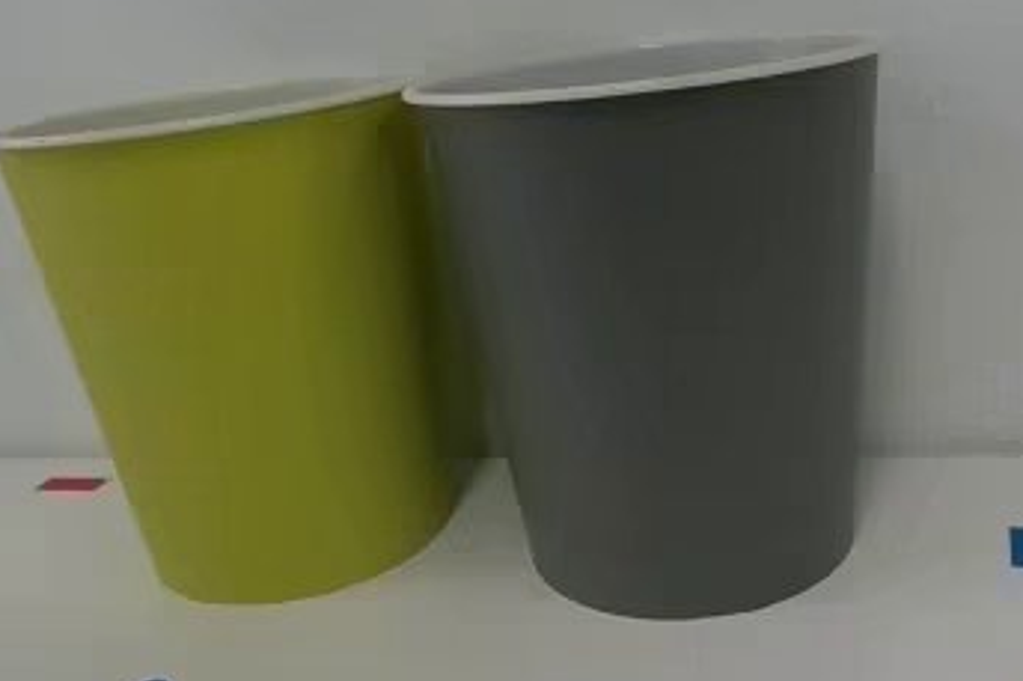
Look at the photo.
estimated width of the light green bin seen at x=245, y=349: 0.17 m.
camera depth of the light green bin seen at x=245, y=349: 0.50 m.
